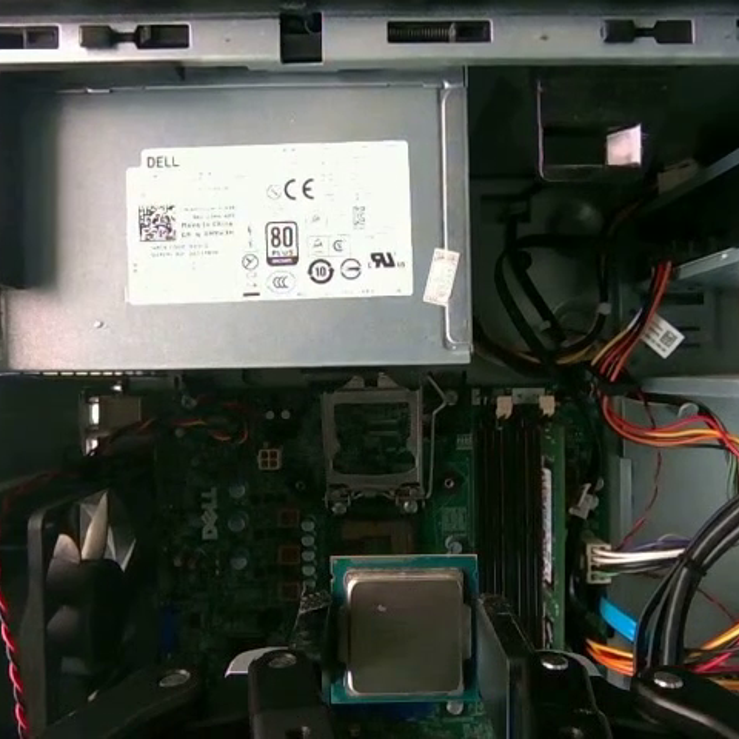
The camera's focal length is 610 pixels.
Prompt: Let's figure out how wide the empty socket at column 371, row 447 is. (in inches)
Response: 2.0

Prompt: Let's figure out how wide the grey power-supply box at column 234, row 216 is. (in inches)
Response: 3.1

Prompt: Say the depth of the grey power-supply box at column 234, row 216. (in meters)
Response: 0.167

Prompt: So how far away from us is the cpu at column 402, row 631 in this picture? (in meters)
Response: 0.151

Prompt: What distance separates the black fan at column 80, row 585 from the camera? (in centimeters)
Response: 20.0

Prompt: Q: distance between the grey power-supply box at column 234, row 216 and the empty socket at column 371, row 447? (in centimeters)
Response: 16.6

